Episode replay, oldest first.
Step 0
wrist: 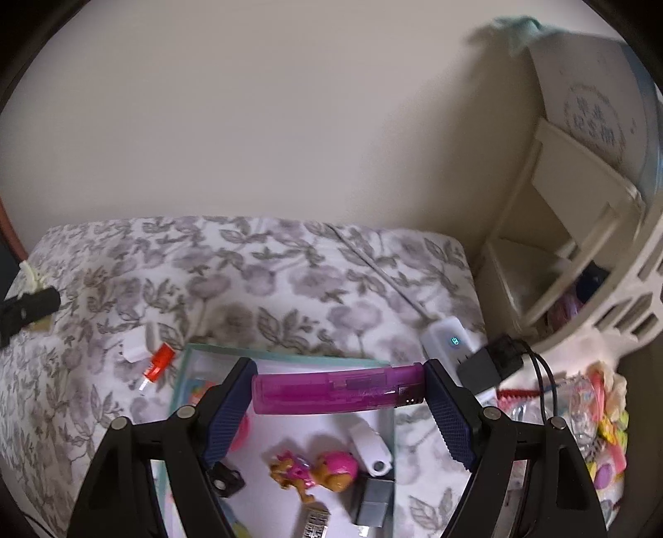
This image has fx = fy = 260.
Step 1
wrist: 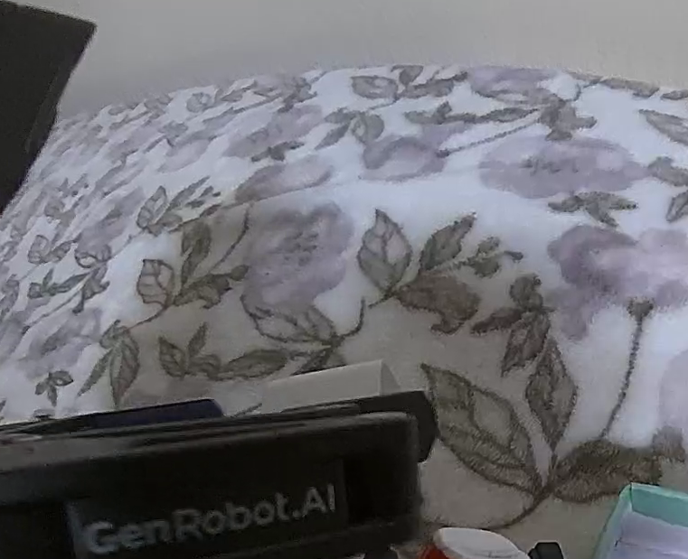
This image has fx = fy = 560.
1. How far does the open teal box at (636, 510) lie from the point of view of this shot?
114 mm.
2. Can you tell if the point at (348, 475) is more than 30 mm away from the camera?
yes
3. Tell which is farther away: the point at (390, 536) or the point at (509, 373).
The point at (509, 373) is further.
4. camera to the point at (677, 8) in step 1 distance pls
Maybe 258 mm.
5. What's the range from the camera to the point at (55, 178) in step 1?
The camera is 571 mm from the point at (55, 178) in step 1.
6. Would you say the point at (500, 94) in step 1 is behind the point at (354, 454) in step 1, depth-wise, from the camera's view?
yes
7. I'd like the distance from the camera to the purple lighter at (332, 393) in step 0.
Close to 104 mm.
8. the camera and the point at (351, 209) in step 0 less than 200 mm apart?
no
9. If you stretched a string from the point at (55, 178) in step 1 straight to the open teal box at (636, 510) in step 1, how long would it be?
636 mm
